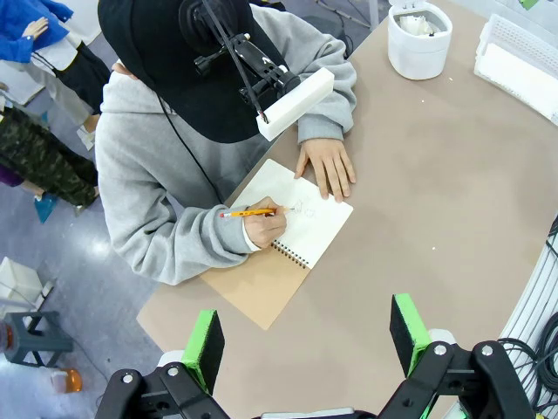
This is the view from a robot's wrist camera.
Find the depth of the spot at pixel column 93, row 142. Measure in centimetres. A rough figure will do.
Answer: The camera is 202 centimetres from the spot at pixel column 93, row 142.
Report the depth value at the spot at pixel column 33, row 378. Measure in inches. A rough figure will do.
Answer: 63 inches or so.
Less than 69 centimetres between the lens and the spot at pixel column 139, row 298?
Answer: no
